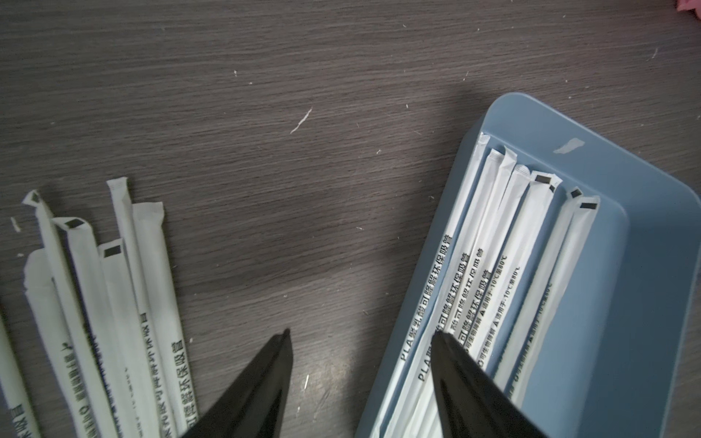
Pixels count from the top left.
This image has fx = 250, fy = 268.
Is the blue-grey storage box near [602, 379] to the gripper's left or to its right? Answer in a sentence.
The answer is right.
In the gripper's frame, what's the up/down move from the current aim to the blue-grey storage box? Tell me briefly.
10.8cm down in the tool frame.
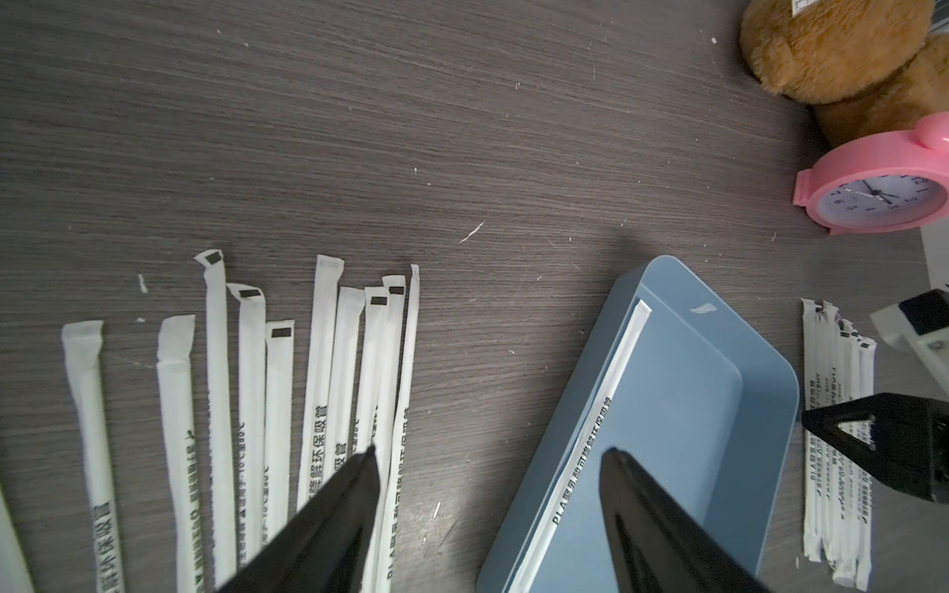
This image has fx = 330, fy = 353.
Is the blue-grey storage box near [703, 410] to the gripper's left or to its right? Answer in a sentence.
The answer is right.
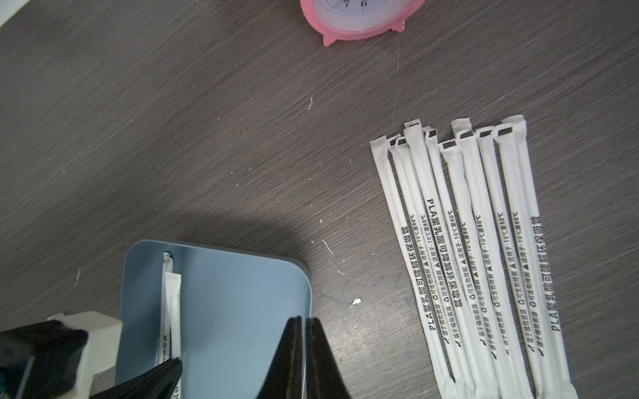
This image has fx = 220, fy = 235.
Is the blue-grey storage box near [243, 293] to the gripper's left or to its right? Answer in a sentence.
The answer is left.
